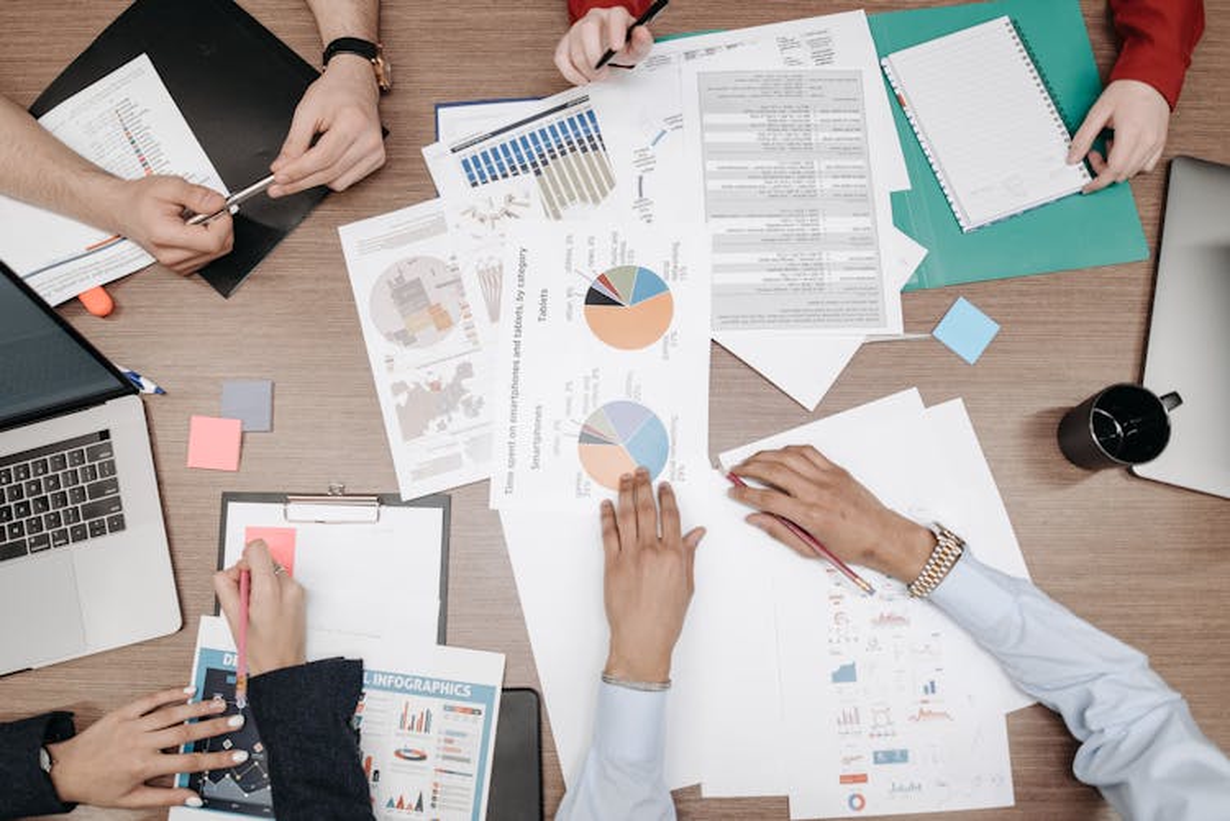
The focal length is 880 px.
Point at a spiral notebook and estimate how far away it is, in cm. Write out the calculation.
Location: (986, 122)
Edge pixels: (935, 40), (1035, 207)
Apparent size = sqrt((1035 - 935)^2 + (207 - 40)^2) = 195 px
Actual size: about 19.8 cm
Distance from the camera = focal length * actual size / apparent size = 880 * 19.8 / 195 = 89.4 cm
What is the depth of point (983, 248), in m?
0.872
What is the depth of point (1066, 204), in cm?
88.2
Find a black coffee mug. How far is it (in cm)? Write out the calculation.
Location: (1117, 428)
Edge pixels: (1060, 444), (1181, 403)
Apparent size = sqrt((1181 - 1060)^2 + (444 - 403)^2) = 128 px
Actual size: about 11.9 cm
Distance from the camera = focal length * actual size / apparent size = 880 * 11.9 / 128 = 81.8 cm
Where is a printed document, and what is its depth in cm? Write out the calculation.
Location: (428, 341)
Edge pixels: (412, 207), (448, 485)
Apparent size = sqrt((448 - 412)^2 + (485 - 207)^2) = 280 px
Actual size: about 27.4 cm
Distance from the camera = focal length * actual size / apparent size = 880 * 27.4 / 280 = 86.1 cm
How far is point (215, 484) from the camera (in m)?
0.839
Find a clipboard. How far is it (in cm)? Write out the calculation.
Location: (341, 517)
Edge pixels: (222, 498), (448, 543)
Apparent size = sqrt((448 - 222)^2 + (543 - 498)^2) = 230 px
Actual size: about 21.8 cm
Distance from the camera = focal length * actual size / apparent size = 880 * 21.8 / 230 = 83.4 cm
